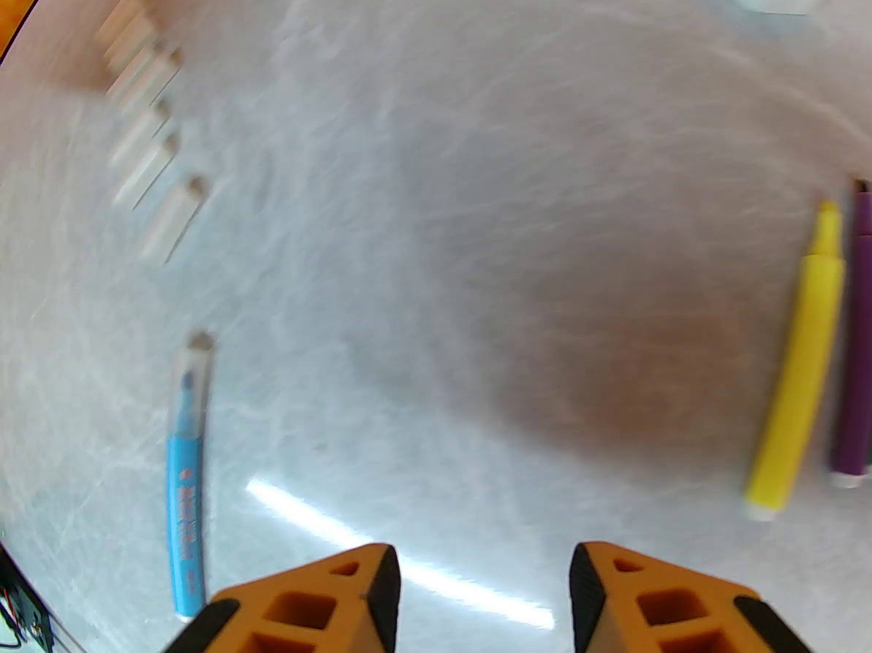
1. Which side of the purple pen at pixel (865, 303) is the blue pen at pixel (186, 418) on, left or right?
left
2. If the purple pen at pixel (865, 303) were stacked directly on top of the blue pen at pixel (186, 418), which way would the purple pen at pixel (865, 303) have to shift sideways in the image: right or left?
left
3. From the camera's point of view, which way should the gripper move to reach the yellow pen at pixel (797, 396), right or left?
right
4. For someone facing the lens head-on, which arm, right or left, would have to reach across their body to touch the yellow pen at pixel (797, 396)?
right
